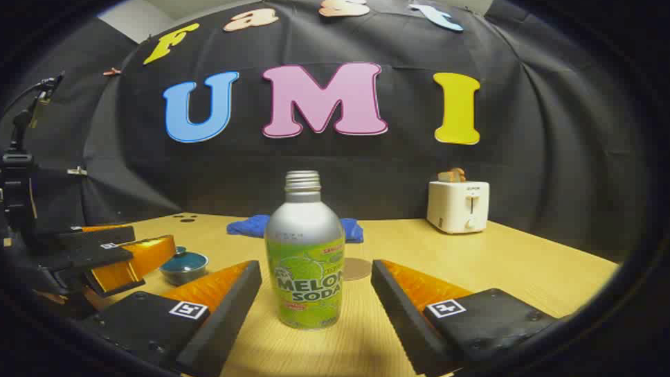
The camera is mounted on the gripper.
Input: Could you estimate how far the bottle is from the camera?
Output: Approximately 151 mm.
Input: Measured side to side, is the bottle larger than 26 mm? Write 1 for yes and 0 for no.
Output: 1
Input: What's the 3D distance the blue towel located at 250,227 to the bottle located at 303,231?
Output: Approximately 400 mm.
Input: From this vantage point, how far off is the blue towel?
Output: Approximately 514 mm.
